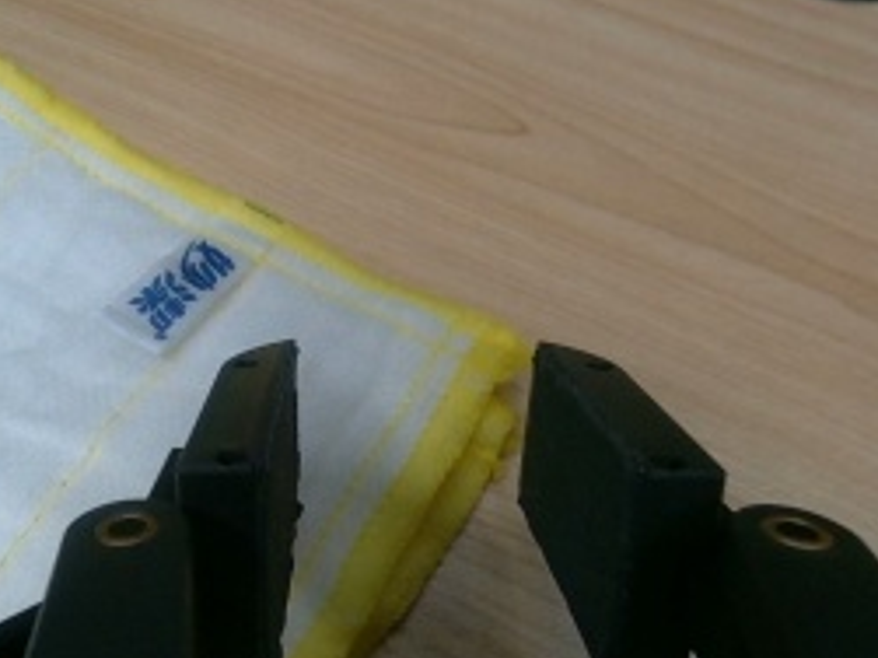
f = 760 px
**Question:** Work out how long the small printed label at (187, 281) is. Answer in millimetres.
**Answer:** Approximately 22mm

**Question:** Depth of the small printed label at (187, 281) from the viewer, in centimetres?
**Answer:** Approximately 13cm

